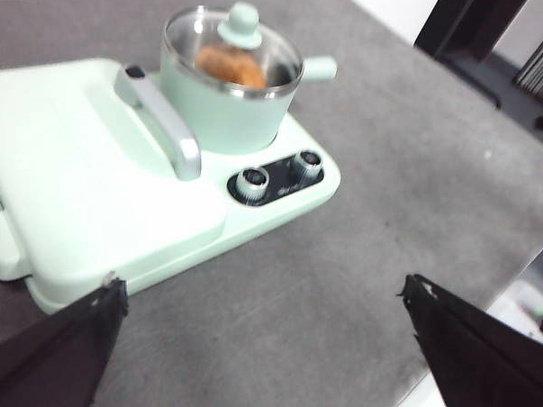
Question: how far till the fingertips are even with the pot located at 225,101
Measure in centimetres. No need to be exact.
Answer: 31 centimetres in the pointing direction.

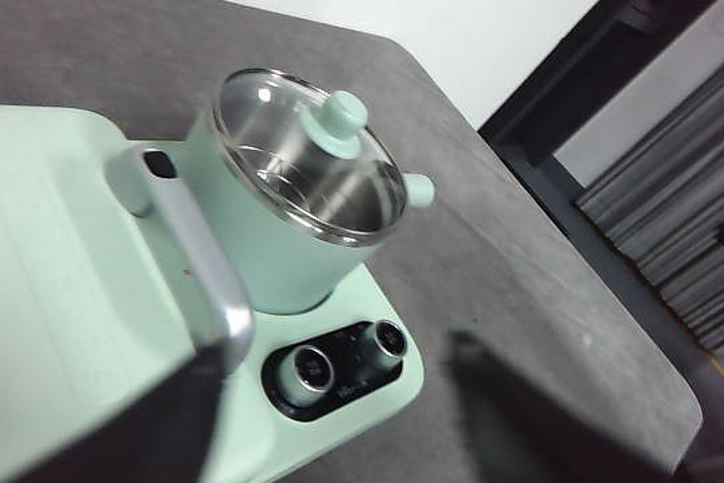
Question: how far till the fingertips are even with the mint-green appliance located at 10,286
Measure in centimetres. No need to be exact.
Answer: 15 centimetres in the pointing direction.

